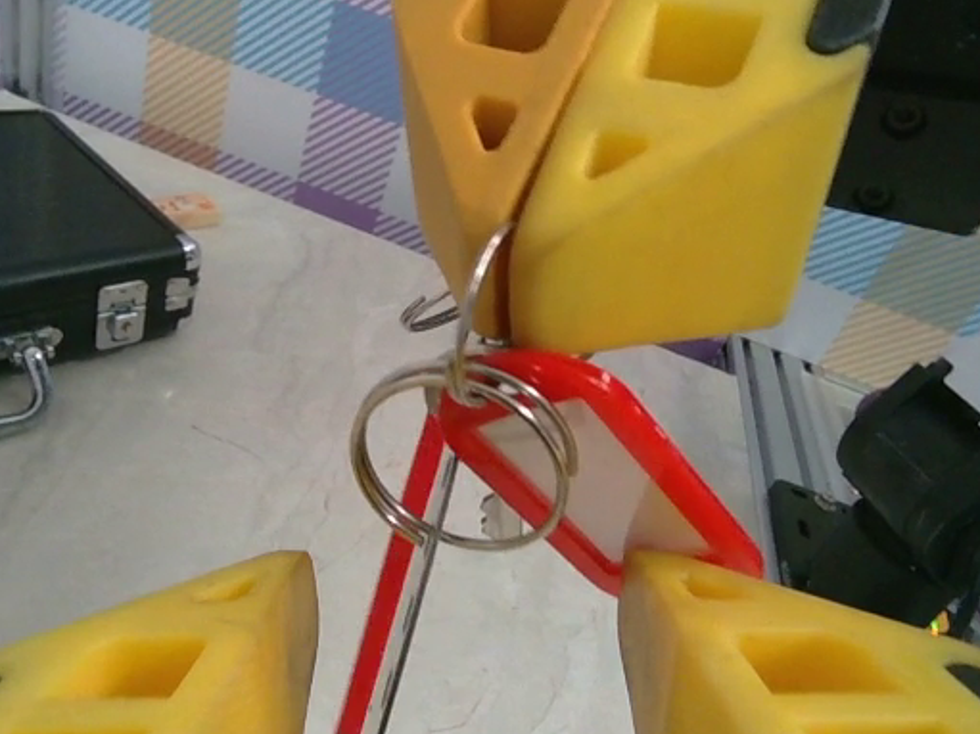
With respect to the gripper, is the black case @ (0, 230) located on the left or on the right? Left.
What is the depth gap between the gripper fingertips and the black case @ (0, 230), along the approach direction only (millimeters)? About 303 millimeters.
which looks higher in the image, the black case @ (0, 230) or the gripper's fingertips The black case @ (0, 230).
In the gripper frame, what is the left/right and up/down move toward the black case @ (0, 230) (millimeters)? 242 millimeters to the left; 63 millimeters down.
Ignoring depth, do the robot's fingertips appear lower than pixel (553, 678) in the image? No.
